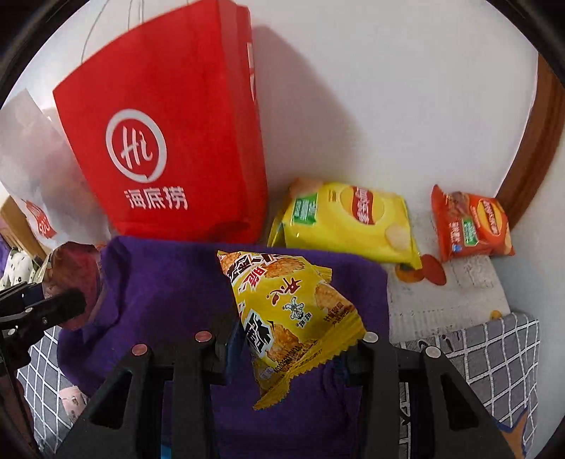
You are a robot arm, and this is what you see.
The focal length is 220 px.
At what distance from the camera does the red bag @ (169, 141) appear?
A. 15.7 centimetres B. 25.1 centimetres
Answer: A.
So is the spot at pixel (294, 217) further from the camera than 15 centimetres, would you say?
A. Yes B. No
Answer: A.
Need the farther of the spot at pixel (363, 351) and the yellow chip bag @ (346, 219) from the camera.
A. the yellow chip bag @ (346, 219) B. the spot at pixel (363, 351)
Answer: A.
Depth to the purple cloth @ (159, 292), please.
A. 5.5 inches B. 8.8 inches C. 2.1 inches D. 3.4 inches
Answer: B.
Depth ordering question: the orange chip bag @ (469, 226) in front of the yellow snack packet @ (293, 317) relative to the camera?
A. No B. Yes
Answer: A.
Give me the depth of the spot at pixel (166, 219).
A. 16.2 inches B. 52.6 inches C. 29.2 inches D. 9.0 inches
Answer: D.
